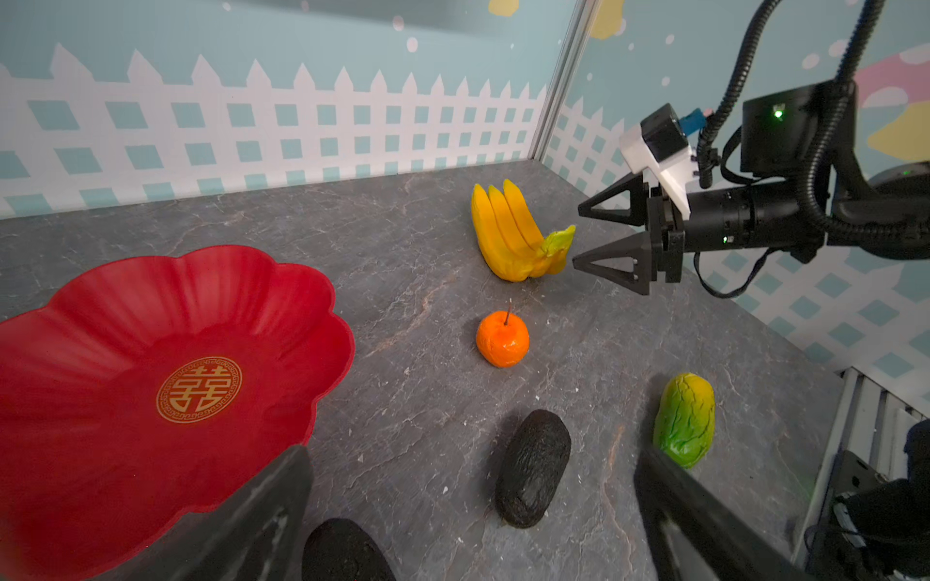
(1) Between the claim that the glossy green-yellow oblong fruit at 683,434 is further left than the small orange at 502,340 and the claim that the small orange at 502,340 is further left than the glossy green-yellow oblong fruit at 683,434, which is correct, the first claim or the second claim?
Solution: the second claim
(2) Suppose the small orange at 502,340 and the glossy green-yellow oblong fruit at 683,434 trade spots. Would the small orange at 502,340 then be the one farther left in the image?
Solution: no
